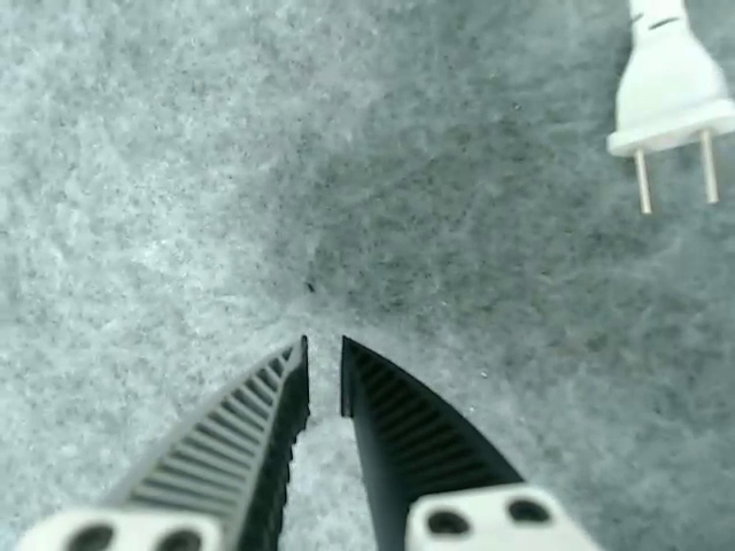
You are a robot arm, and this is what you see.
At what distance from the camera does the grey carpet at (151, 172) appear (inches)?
4.9 inches
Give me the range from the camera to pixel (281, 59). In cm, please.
11.5 centimeters
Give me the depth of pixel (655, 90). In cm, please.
10.3 centimeters
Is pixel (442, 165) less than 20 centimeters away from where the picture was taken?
yes
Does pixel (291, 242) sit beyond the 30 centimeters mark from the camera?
no
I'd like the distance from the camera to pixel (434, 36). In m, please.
0.110 meters
